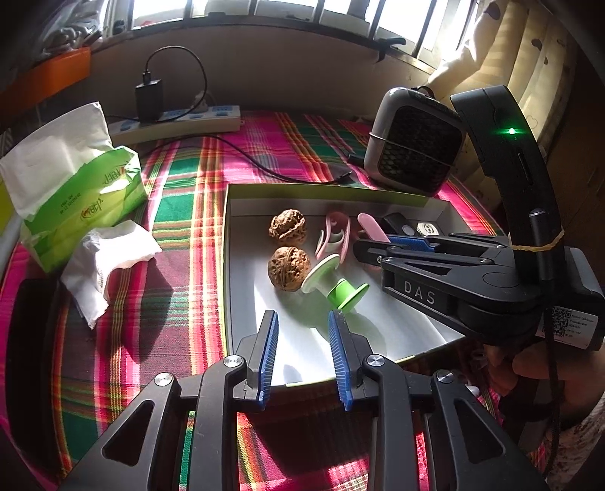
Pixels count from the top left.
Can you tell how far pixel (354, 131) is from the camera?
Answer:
0.41 metres
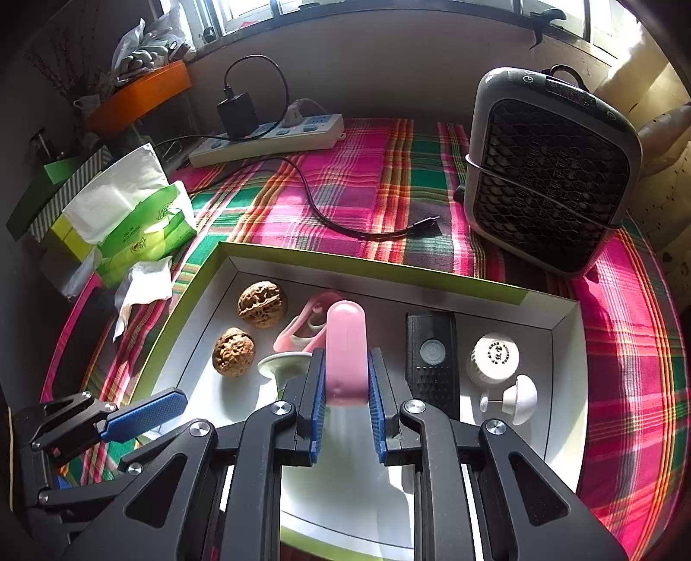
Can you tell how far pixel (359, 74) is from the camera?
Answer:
0.34 metres
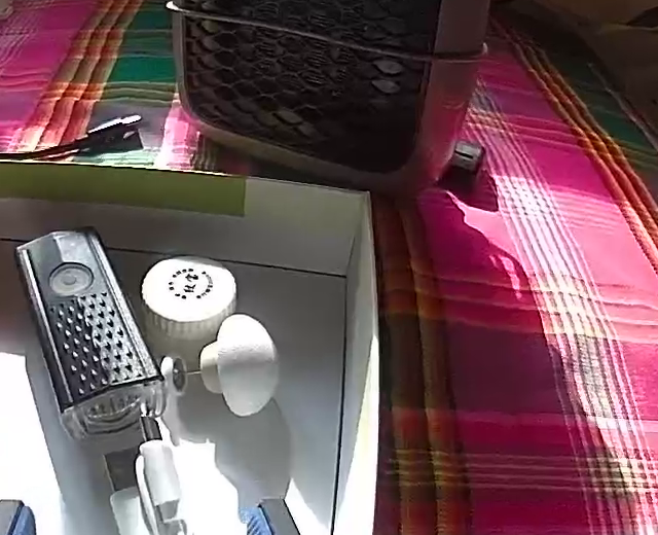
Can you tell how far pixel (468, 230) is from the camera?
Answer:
0.25 metres
